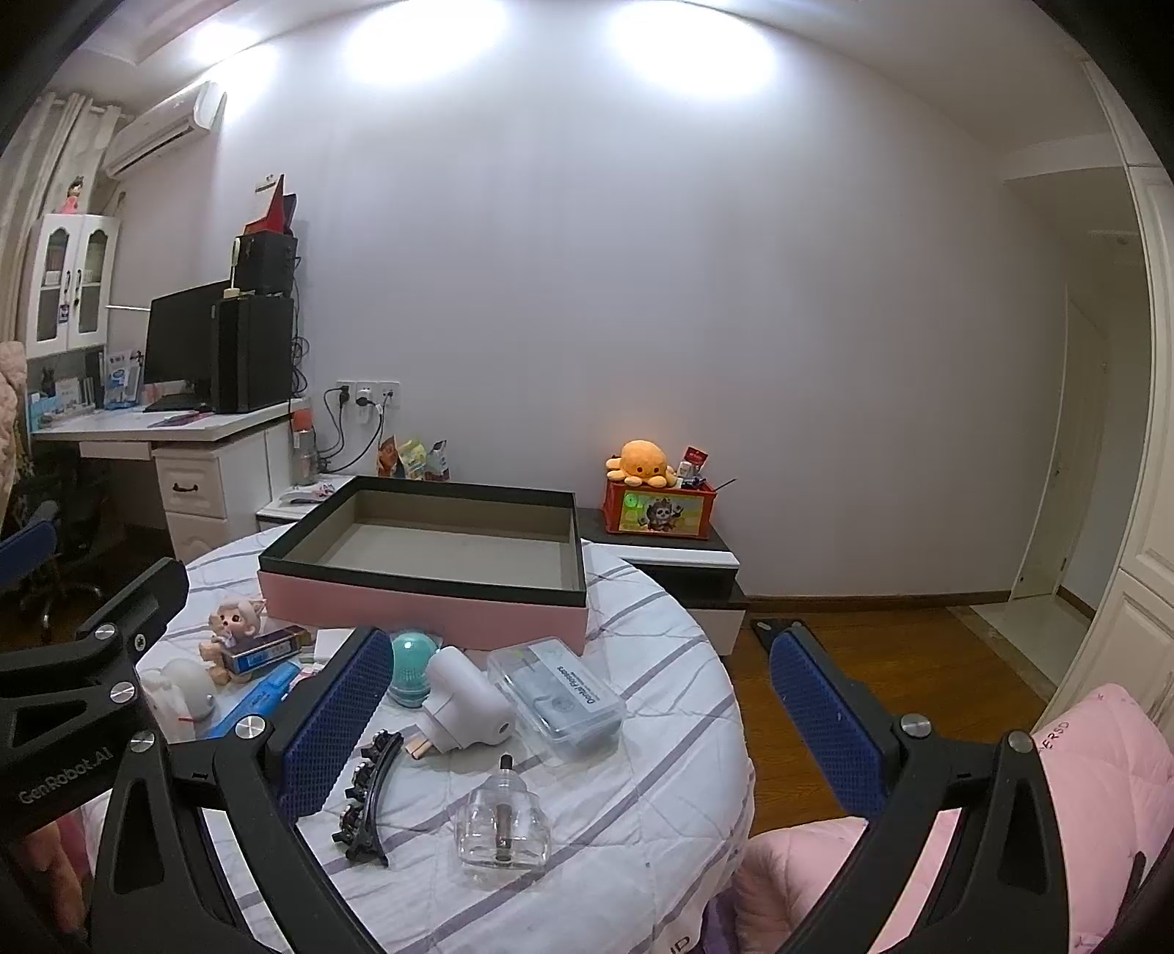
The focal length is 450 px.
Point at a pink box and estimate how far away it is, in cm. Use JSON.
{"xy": [483, 568], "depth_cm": 45.7}
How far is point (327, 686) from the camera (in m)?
0.075
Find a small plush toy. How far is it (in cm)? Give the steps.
Pixel: (642, 461)
Edge pixels: (607, 461), (668, 465)
Apparent size = sqrt((668 - 607)**2 + (465 - 461)**2) = 61 px
True size ~ 19.2 cm
Distance = focal length * true size / apparent size = 450 * 19.2 / 61 = 141.6 cm
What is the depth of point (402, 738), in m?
0.234
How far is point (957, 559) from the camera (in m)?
1.754
